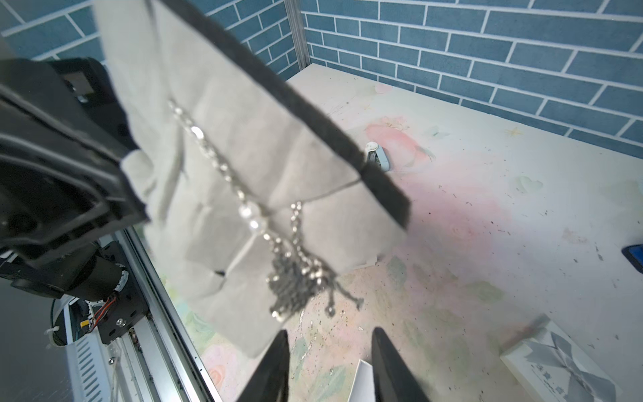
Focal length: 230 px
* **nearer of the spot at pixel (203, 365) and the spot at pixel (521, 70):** the spot at pixel (203, 365)
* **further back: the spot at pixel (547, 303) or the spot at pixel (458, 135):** the spot at pixel (458, 135)
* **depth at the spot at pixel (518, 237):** 35.5 centimetres
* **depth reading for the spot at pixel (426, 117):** 55.3 centimetres
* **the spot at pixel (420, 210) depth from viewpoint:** 40.8 centimetres
